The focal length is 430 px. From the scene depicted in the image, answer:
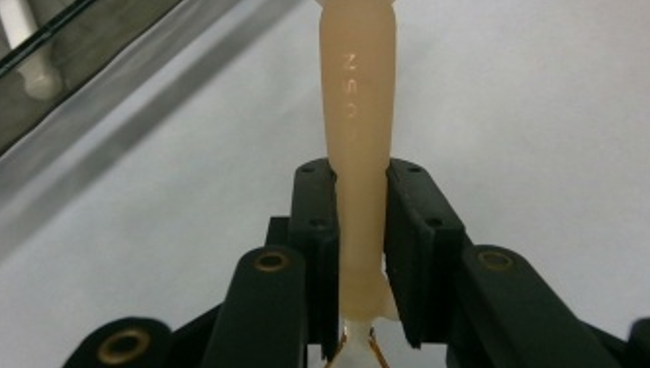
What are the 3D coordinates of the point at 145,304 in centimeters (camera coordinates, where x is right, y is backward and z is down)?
(-5.3, -12.6, 3.5)

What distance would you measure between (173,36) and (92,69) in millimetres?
26

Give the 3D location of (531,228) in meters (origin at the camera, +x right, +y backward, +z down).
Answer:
(0.067, -0.138, 0.014)

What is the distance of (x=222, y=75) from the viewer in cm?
13.2

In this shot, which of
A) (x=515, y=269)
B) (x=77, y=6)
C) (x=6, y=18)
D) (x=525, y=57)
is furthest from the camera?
(x=525, y=57)

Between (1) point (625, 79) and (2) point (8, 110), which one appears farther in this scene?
(1) point (625, 79)

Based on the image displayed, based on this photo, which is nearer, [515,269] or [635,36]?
[515,269]

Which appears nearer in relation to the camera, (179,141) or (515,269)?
(515,269)

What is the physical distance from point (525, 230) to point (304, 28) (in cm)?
9.7

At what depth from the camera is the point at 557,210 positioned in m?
0.139

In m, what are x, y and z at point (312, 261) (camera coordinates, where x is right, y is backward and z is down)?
(-0.002, -0.071, 0.013)

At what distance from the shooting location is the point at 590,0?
0.144 meters

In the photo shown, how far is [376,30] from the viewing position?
3.13 inches

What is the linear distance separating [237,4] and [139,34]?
3.2 cm

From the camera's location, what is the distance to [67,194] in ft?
0.414

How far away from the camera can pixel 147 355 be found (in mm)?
55

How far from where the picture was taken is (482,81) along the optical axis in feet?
0.458

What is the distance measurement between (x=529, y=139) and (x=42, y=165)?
0.153 metres

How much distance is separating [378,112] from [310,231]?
2.8 centimetres

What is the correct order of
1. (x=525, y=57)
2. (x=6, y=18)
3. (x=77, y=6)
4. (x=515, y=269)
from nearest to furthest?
(x=515, y=269), (x=77, y=6), (x=6, y=18), (x=525, y=57)

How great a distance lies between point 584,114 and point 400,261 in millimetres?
104

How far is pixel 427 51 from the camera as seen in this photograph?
13.9cm

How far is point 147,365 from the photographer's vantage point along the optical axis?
5.3 centimetres
